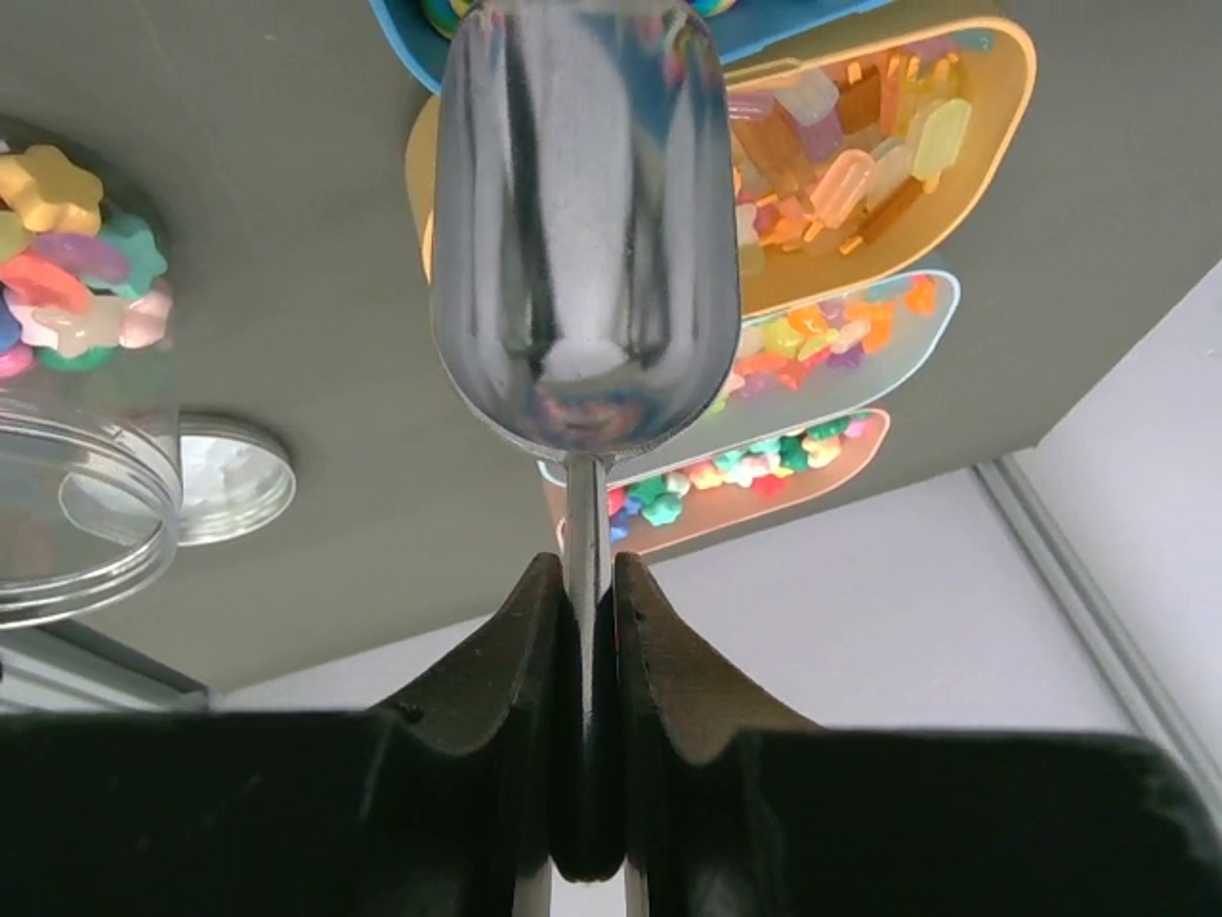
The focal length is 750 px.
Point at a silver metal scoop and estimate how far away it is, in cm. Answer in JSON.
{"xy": [587, 316], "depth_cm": 11.0}
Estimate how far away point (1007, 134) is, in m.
0.237
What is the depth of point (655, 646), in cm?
9.5
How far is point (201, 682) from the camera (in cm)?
52.5
